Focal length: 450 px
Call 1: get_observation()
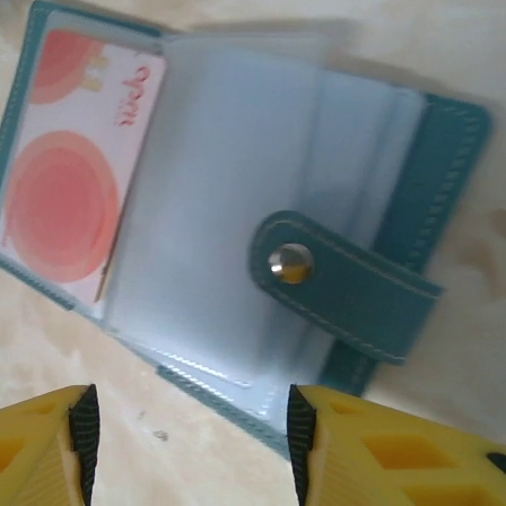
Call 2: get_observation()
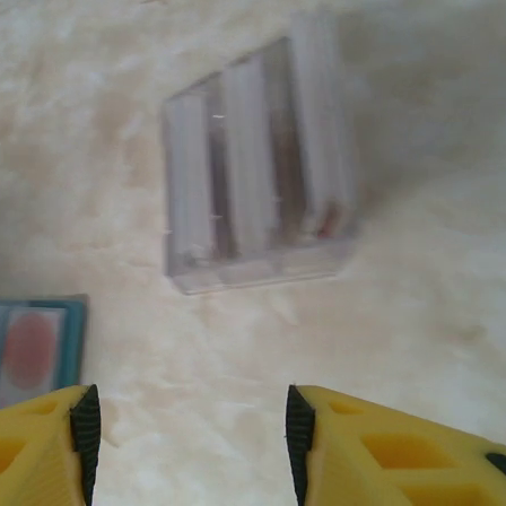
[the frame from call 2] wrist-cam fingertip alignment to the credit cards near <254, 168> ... 2.7 centimeters right; 1.8 centimeters up
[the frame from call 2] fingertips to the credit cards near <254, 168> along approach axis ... 11.5 centimeters
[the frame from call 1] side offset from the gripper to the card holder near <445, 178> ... 6.1 centimeters right
